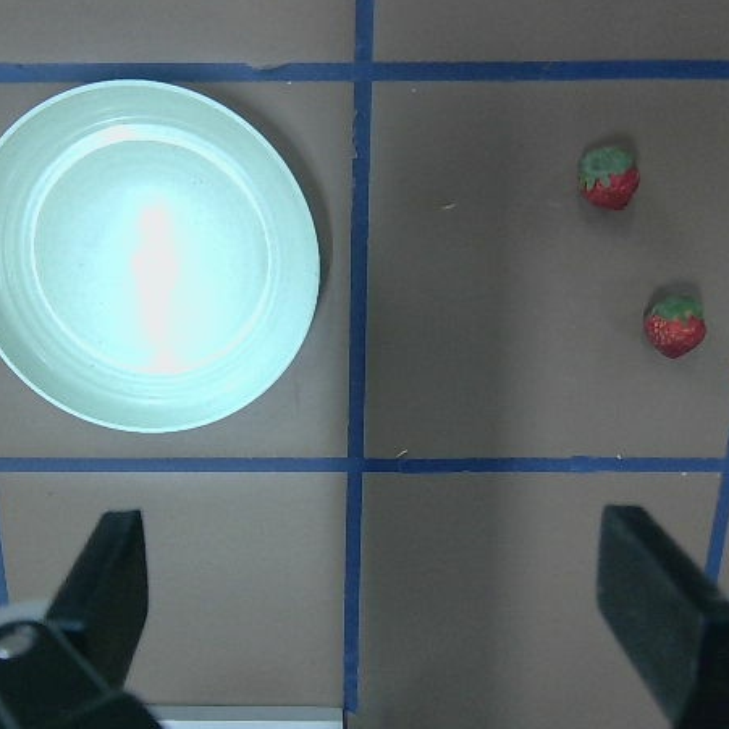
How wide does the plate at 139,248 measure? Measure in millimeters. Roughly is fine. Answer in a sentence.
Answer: The estimated width of the plate at 139,248 is 198mm.
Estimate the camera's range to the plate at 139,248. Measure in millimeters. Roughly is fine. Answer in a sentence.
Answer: Along the camera's viewing axis, the plate at 139,248 is 436mm out.
